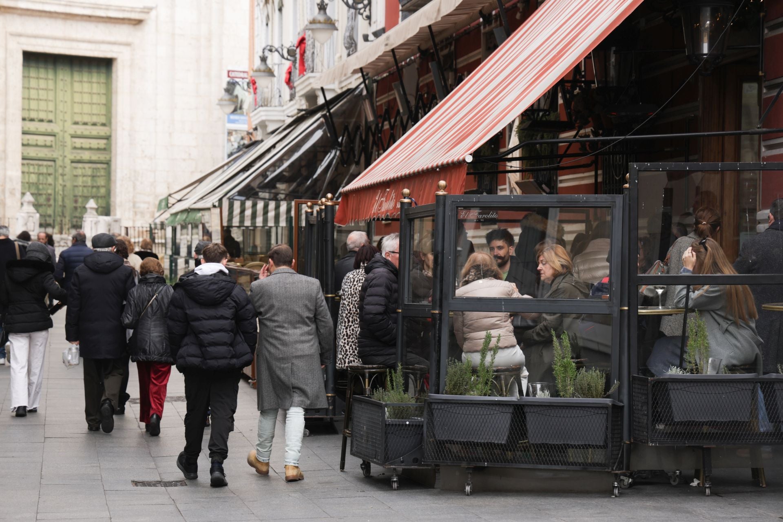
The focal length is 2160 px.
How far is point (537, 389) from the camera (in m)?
14.750
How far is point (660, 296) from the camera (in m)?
14.734
